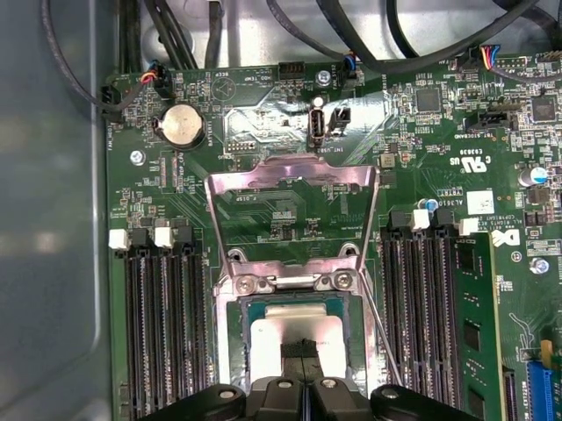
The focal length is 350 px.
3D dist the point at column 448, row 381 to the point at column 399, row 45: 0.170m
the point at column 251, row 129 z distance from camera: 0.174m
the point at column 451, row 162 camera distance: 0.172m
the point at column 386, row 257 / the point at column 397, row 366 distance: 0.052m
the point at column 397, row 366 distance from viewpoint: 0.165m
